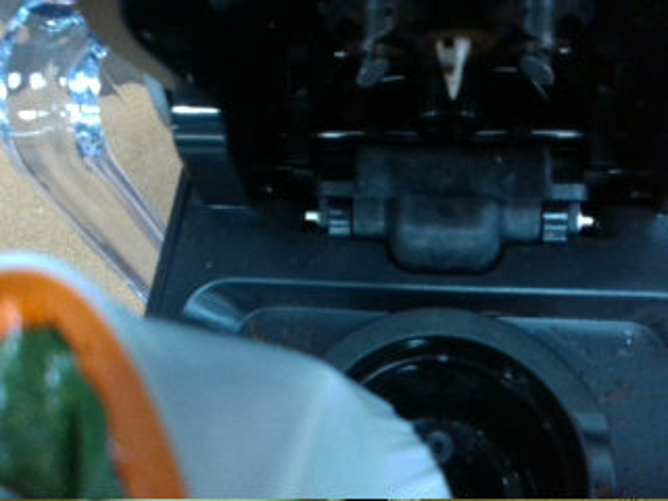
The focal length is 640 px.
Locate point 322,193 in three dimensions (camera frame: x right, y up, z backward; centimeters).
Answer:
(-0.4, 1.1, -12.7)

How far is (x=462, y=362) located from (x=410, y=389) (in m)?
0.016

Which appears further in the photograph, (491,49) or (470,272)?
(470,272)

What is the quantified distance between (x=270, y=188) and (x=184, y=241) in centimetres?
2.3

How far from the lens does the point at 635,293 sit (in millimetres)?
120

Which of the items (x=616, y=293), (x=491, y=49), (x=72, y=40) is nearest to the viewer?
(x=491, y=49)

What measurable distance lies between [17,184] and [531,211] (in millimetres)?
472

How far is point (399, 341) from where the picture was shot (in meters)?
0.121

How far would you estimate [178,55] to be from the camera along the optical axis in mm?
92

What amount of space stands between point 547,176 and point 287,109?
5.7 centimetres

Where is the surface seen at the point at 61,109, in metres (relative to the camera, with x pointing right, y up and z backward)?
(-0.071, 0.035, -0.163)

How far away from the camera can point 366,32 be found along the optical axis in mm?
80

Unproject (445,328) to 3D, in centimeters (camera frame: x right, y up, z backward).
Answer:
(1.9, -1.5, -12.0)

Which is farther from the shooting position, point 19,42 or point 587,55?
point 19,42

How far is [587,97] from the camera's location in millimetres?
133

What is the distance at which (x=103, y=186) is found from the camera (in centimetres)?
17.7

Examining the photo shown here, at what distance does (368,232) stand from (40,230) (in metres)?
0.412

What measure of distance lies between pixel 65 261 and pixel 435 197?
1.309ft

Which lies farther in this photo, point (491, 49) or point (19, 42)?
point (19, 42)

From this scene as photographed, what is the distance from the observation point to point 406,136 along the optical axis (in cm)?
13.7

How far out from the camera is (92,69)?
6.43 inches

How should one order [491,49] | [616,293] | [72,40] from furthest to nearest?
[72,40] → [616,293] → [491,49]

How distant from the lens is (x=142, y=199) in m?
0.188
